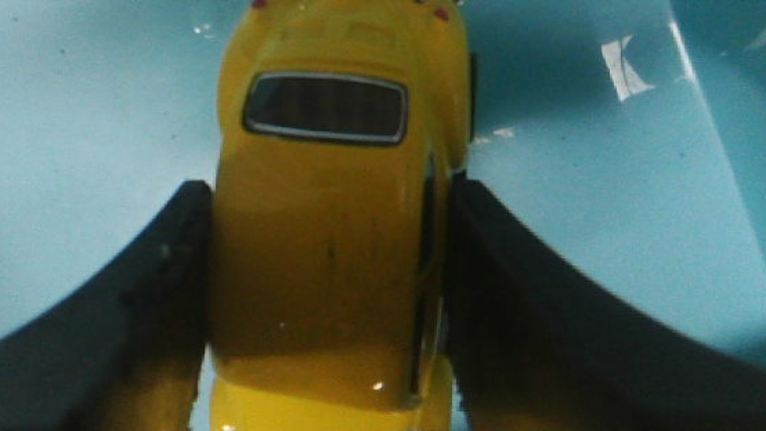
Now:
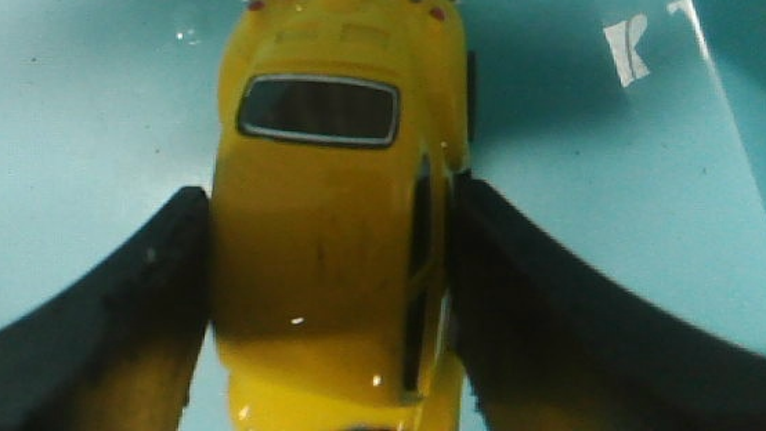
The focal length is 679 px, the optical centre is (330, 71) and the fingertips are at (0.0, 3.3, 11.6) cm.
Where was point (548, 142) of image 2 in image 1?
[541, 142]
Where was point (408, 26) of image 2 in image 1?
[413, 26]
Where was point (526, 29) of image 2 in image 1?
[521, 31]
